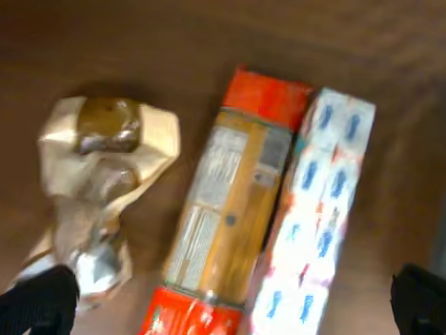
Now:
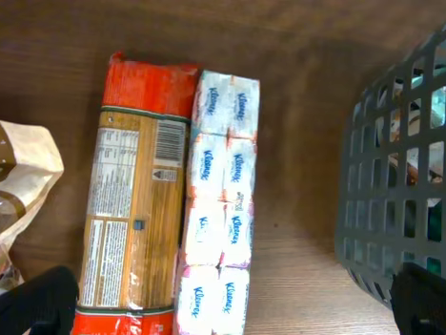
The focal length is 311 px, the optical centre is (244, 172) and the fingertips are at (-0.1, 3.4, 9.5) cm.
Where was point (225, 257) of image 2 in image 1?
[309, 269]
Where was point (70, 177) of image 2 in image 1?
[179, 164]
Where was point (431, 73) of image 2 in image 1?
out of view
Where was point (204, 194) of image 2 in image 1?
[301, 203]
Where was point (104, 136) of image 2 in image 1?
[217, 133]
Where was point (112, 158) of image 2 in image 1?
[220, 154]
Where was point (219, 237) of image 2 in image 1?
[308, 247]
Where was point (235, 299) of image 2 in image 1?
[311, 314]
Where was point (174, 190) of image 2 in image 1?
[269, 195]
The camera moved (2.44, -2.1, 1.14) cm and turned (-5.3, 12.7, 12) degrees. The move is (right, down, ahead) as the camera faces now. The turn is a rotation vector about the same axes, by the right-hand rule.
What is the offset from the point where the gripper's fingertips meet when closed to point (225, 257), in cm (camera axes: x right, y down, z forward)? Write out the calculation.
Same point in image 1: (309, 269)
Lens distortion: small
Corrected for the turn = (309, 269) rotated by (5.3, -12.7, -12) degrees = (254, 228)
Disparity in x = 254 - 225 = 29 px
Pixels from centre = 254 - 244 = 10 px
Depth = (focal length * move right - pixels from centre * move ahead) / disparity = (311 * 2.44 - 10 * 1.14) / 29 = (758.84 - 11.4) / 29 = 747.44 / 29 = 25.8 cm
Right of the camera = (x - centre x) * depth / focal length = (225 - 244) * 25.8 / 311 = -1.6 cm
Down from the camera = (y - centre y) * depth / focal length = (257 - 172) * 25.8 / 311 = 7.1 cm
From the fingertips = (right, down, depth) - fingertips = (-1.6, 7.1, 25.8) - (-0.1, 3.4, 9.5) = (-1.5, 3.7, 16.3) cm
Is that point where the fingertips would close? no
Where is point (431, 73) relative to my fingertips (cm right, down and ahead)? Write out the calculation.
Same point in image 1: out of view, so can't triangulate
Estimated depth: about 21.1 cm
Right of the camera: about 12.9 cm
Down from the camera: about -6.8 cm
From the fingertips = (right, down, depth) - fingertips = (12.9, -6.8, 21.1) - (-0.1, 3.4, 9.5) = (13.0, -10.2, 11.6) cm
Is that point where the fingertips would close? no
